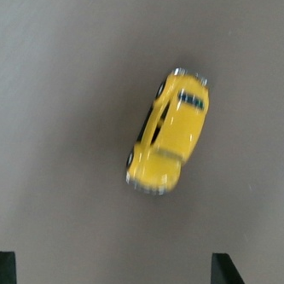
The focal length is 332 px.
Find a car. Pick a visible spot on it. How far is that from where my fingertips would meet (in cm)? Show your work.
Where the fingertips would meet: at (114, 259), depth ≈ 16.4 cm
Car: at (167, 131), depth ≈ 26.9 cm
Ahead = object depth − fingertip depth = 26.9 − 16.4 = 10.5 cm
Right of the fingertips ≈ 3.6 cm
Down from the fingertips ≈ -6.5 cm
Straight-line distance = √(ahead² + right² + down²) = √(10.5² + 3.6² + (-6.5)²) = 12.9 cm
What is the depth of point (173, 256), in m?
0.34
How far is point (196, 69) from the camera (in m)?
0.30
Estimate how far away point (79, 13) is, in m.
0.27
